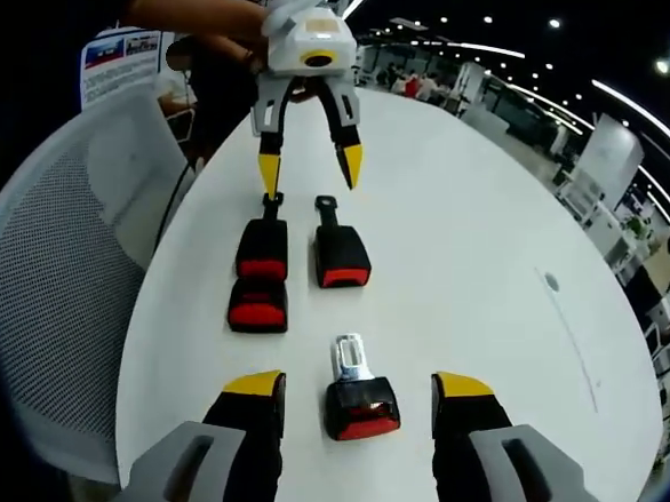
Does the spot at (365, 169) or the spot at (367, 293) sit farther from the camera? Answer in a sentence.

Ranking the spot at (365, 169) and the spot at (367, 293) by depth, the farther comes out as the spot at (365, 169).

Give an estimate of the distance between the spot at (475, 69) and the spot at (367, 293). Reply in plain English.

Straight-line distance, the spot at (475, 69) to the spot at (367, 293): 638.0 centimetres.

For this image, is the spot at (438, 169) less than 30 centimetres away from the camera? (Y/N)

N

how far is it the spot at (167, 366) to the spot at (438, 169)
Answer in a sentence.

Measured point to point, the spot at (167, 366) and the spot at (438, 169) are 61.1 centimetres apart.

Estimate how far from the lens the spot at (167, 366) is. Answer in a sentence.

Looking through the camera, the spot at (167, 366) is about 16.0 centimetres away.

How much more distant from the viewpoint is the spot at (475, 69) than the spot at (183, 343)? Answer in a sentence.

Relative to the spot at (183, 343), the spot at (475, 69) is further back by 356.3 centimetres.

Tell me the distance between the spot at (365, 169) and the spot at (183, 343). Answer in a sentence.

The distance from the spot at (365, 169) to the spot at (183, 343) is 40.5 centimetres.

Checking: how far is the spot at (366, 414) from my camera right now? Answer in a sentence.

The spot at (366, 414) has a depth from the camera of 13.9 centimetres.

